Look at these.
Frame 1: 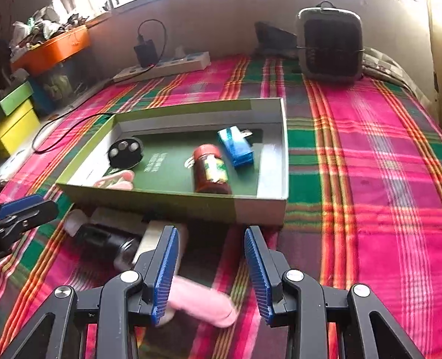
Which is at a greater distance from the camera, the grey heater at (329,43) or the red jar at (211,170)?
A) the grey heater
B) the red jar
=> A
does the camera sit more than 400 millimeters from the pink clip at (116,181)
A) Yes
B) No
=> B
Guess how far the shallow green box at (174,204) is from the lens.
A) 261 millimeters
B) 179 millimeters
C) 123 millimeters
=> B
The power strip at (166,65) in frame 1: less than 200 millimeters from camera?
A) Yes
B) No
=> B
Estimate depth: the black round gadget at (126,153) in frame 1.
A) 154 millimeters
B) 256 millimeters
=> B
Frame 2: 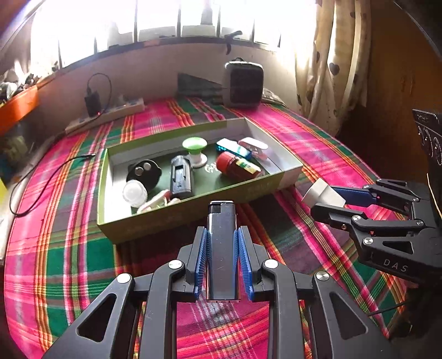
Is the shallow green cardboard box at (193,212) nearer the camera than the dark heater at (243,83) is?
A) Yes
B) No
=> A
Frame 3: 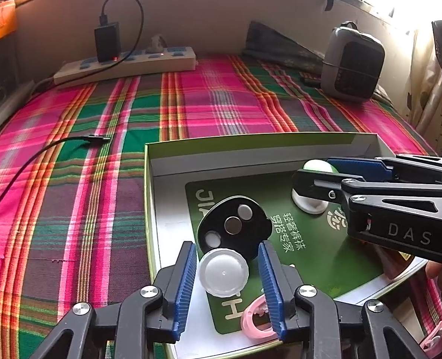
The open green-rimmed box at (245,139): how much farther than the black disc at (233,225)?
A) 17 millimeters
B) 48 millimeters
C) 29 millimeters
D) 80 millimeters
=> B
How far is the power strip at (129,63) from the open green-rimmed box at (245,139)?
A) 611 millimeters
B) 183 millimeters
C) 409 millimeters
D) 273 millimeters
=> D
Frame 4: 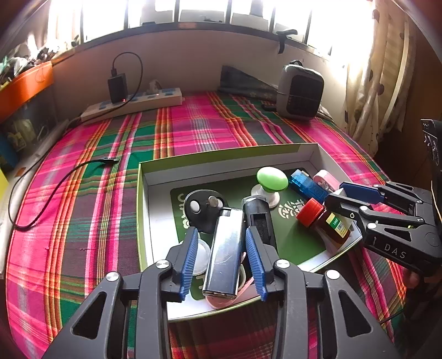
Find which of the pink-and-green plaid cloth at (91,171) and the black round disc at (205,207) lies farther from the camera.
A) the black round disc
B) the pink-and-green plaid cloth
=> B
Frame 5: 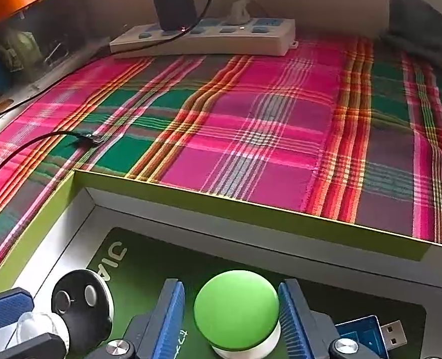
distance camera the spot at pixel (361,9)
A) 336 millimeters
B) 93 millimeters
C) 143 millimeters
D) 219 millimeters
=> A
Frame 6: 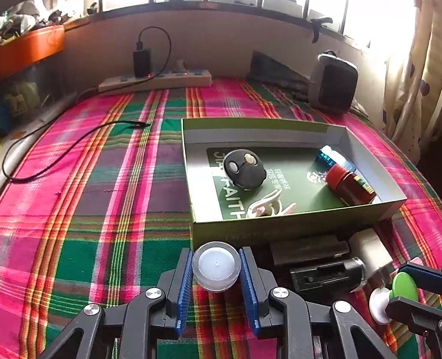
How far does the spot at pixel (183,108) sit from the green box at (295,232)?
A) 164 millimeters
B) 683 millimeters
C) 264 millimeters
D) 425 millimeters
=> C
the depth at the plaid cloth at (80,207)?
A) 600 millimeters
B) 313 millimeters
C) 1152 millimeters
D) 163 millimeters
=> D
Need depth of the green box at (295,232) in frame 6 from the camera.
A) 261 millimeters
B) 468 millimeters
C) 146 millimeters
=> C
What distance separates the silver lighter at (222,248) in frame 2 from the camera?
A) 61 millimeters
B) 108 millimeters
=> B
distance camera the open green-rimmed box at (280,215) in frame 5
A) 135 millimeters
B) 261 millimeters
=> A
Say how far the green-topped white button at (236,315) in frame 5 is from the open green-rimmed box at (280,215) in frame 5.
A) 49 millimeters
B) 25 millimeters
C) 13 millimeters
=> A
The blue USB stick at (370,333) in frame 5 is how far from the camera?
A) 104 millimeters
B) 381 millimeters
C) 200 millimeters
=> A
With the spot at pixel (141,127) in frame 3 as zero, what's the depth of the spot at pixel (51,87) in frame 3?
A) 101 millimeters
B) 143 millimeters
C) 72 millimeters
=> C
